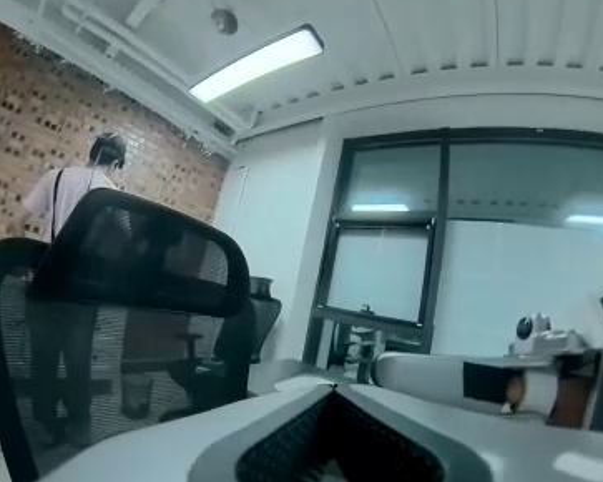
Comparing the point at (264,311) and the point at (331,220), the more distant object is the point at (331,220).
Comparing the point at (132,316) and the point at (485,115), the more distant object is the point at (485,115).
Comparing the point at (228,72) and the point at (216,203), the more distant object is the point at (216,203).
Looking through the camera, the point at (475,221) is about one hundred sixty-one centimetres away.
